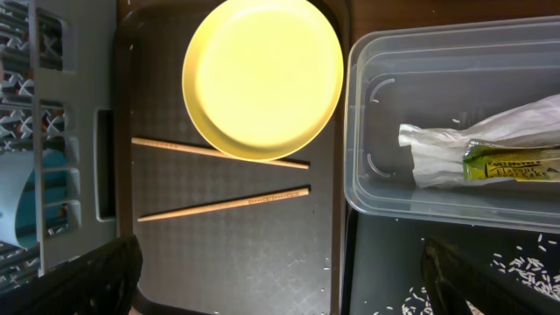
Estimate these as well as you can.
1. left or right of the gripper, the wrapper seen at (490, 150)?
Right.
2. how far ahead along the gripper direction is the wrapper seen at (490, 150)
0.157m ahead.
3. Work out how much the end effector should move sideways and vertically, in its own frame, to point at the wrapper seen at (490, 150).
Go 0.186m right and 0.026m down.
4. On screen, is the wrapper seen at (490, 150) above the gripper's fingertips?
Yes.
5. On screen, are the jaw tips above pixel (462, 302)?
Yes.
